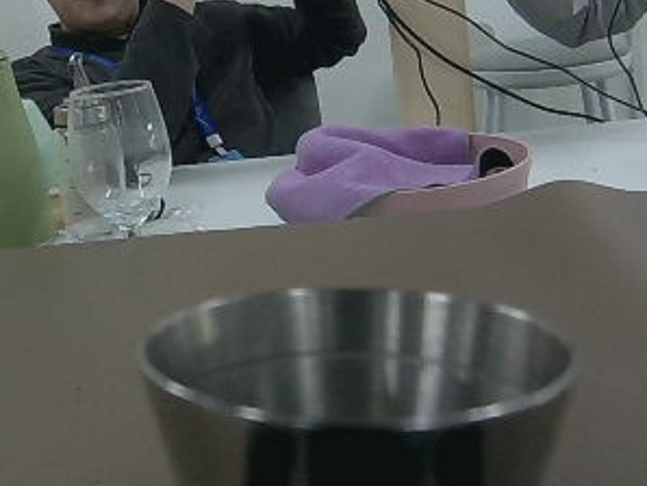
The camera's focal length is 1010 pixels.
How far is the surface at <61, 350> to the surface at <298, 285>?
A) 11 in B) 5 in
B
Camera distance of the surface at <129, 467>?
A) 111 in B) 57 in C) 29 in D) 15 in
D
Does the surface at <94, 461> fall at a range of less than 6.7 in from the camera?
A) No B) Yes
A
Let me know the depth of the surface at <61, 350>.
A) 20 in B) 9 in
A
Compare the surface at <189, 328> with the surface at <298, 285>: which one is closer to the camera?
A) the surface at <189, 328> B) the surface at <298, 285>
A
